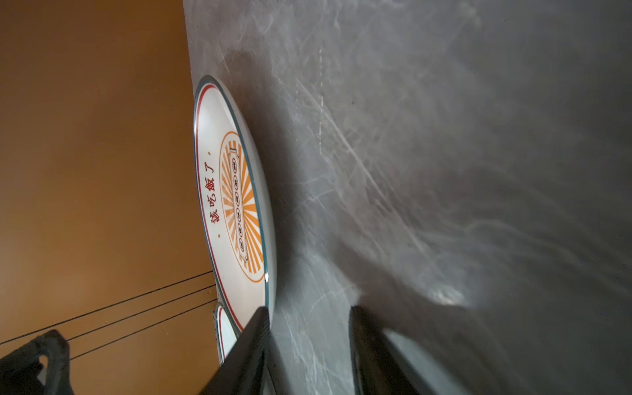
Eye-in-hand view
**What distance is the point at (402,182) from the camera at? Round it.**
about 7 centimeters

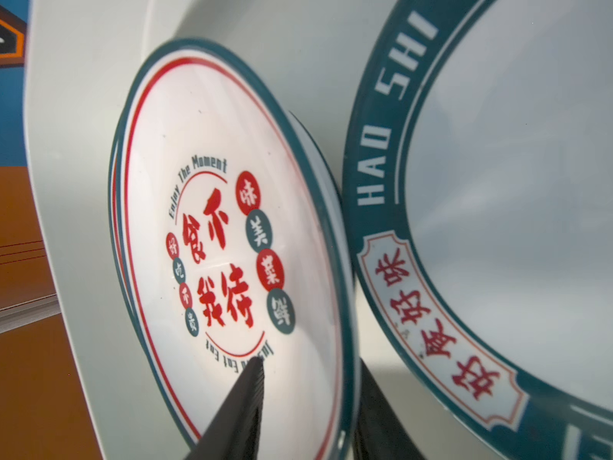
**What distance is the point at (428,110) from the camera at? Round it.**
about 10 centimeters

